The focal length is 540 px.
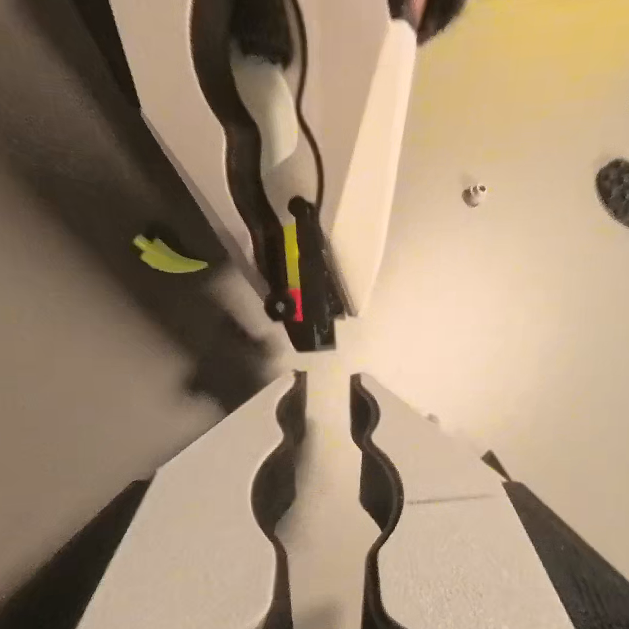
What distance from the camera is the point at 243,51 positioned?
166 millimetres

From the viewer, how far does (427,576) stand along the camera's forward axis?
71 mm

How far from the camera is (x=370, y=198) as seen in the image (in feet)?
0.444

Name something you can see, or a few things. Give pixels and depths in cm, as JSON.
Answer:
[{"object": "bench", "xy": [524, 339], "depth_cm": 20.1}]

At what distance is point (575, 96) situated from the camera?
27.1 cm

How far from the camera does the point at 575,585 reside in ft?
0.225
